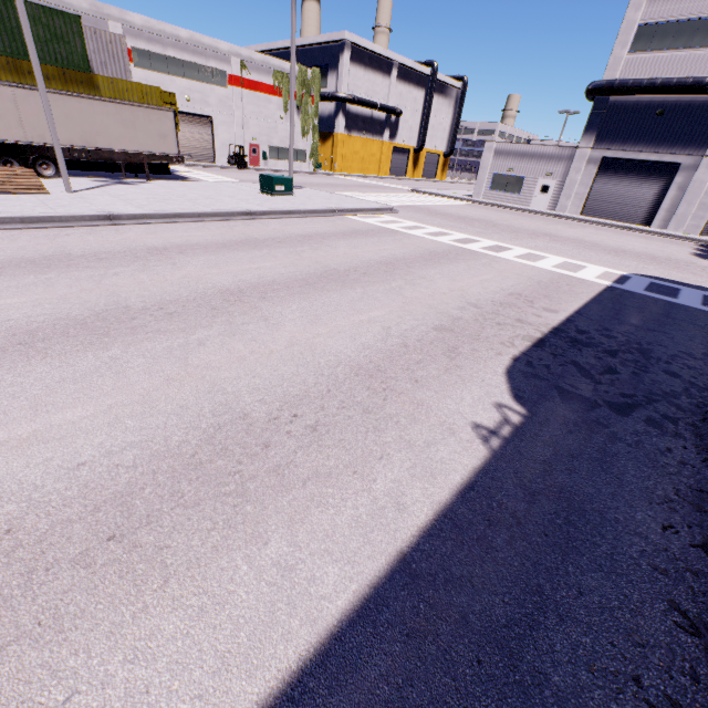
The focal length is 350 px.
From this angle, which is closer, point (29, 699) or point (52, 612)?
point (29, 699)

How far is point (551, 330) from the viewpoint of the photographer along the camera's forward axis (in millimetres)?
7273

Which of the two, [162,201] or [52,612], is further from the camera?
[162,201]

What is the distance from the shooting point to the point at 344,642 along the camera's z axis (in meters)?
2.25

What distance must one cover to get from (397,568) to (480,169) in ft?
128

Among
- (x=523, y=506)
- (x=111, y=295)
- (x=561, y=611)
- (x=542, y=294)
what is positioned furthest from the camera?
(x=542, y=294)

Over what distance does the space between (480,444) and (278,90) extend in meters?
50.0

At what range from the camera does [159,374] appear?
452 cm

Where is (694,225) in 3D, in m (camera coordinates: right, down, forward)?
(24.59, -9.32, 25.59)

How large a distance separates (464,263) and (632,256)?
1063 centimetres

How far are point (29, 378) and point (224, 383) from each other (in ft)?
7.22

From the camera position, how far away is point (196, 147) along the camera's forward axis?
3784cm

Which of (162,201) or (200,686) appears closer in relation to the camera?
(200,686)

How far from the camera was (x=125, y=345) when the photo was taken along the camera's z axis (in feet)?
16.5

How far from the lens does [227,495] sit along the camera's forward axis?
10.1 feet

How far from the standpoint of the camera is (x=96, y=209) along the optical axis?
11602mm

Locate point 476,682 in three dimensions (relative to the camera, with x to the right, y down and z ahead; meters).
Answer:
(0.74, 1.98, 2.14)

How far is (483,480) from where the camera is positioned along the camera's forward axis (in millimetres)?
3543

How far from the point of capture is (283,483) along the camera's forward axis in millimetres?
3252

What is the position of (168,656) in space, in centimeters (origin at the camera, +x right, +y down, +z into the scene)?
(-110, 179, 209)

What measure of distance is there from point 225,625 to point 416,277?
867 centimetres

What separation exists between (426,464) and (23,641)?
3.17 metres

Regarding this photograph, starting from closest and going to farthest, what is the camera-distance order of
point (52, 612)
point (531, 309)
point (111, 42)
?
point (52, 612) → point (531, 309) → point (111, 42)
